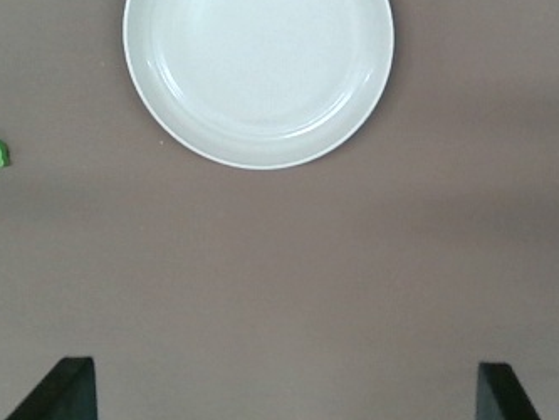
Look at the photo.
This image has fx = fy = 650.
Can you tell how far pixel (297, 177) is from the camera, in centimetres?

53.7 cm.

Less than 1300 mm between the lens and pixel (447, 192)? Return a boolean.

True

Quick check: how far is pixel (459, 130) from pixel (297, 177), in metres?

0.136 m.

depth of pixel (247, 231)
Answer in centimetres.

56.0 cm.

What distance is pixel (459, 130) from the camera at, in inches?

20.1 in.

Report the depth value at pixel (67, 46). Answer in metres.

0.509 m.

